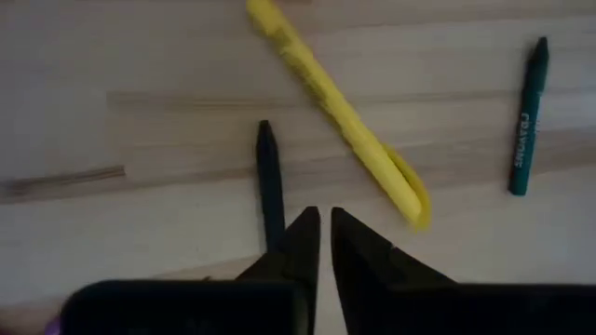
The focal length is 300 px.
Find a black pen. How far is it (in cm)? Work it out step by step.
Position in the image: (270, 181)
Endpoints: (259, 186), (281, 183)
Size in the image = √((281 − 259)² + (186 − 183)²) = 22 px
Actual size ≈ 1.0 cm
Depth = focal length × actual size / size in the image = 300 × 1.0 / 22 = 13.6 cm
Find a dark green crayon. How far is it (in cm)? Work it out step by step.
Position in the image: (526, 117)
Endpoints: (515, 194), (541, 37)
Size in the image = √((541 − 515)² + (194 − 37)²) = 159 px
Actual size ≈ 8.8 cm
Depth = focal length × actual size / size in the image = 300 × 8.8 / 159 = 16.6 cm
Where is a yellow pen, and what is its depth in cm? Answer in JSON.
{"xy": [350, 124], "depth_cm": 13.4}
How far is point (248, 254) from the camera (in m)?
0.149
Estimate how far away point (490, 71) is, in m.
0.153
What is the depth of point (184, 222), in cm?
13.5
